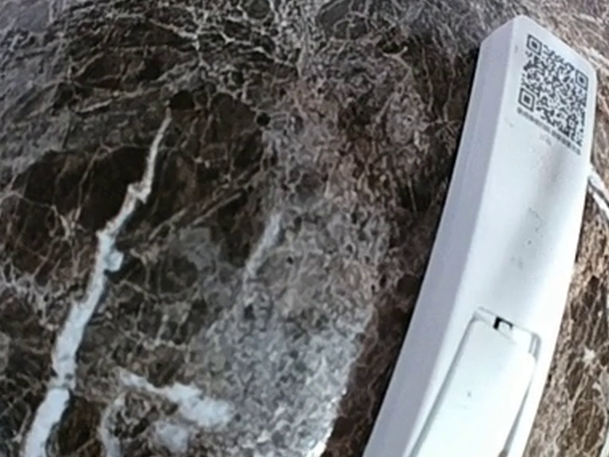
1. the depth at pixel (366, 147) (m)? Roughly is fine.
0.14
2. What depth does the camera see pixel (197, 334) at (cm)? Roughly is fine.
12
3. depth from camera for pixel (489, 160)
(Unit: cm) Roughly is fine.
13
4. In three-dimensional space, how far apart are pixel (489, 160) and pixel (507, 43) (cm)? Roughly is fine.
4
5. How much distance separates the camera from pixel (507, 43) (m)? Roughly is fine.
0.14
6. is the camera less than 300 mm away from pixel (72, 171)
yes
